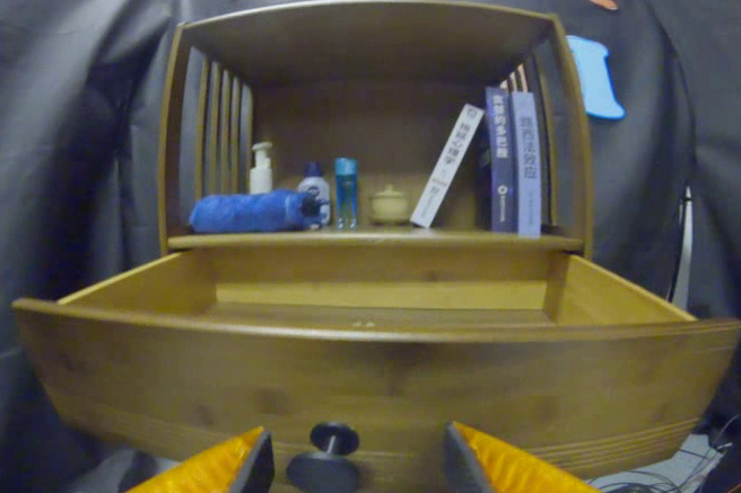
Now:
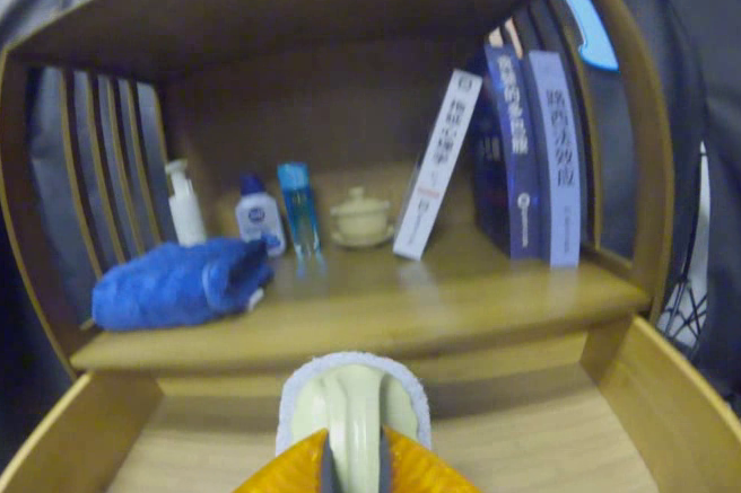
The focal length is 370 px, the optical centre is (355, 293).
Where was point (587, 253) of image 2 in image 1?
[546, 228]
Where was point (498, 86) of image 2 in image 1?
[491, 114]
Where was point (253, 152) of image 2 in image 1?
[317, 147]
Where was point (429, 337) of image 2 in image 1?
[428, 246]
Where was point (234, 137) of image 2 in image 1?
[305, 137]
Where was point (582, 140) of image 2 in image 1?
[545, 150]
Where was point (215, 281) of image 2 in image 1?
[293, 202]
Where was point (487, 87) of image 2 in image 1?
[485, 116]
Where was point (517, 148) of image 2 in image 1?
[500, 154]
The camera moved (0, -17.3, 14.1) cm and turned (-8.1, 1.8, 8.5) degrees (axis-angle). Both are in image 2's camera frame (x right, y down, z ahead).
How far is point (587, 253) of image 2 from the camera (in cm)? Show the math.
Same point in image 1: (546, 228)
Lens distortion: too large to triangulate
Depth by eye ≈ 33.6 cm
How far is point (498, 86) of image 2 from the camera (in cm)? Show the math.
Same point in image 1: (491, 114)
Lens distortion: too large to triangulate
Depth by eye ≈ 29.2 cm
